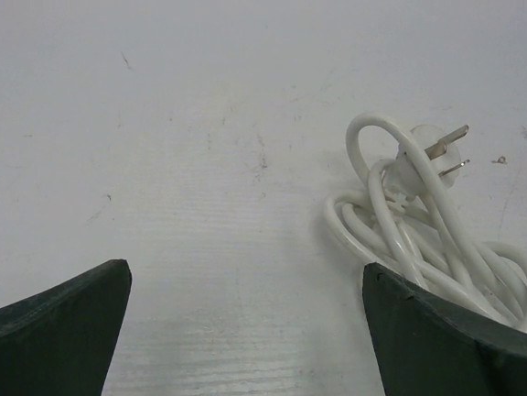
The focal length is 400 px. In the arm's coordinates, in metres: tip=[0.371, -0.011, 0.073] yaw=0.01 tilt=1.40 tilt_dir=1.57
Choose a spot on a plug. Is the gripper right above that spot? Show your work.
Plug: at (404, 182)
Spot straight below the gripper: (241, 319)
Gap right in the picture: about 0.081 m
Gap up in the picture: about 0.060 m
Picture right, in the arm's axes = (cos(yaw), sin(yaw)) = (cos(0.01), sin(0.01)) = (1.000, 0.010)
Picture up, in the arm's axes = (-sin(yaw), cos(yaw)) = (-0.010, 1.000)
Move = gap right * picture right + gap up * picture up = 0.081 * (1.000, 0.010) + 0.060 * (-0.010, 1.000) = (0.080, 0.061) m
New position = tip + move = (0.371, -0.011) + (0.080, 0.061) = (0.451, 0.050) m
Distance to move = sqrt(0.080^2 + 0.061^2) = 0.101 m
Lined up (within 0.02 m)? 0.101 >= 0.02, so no
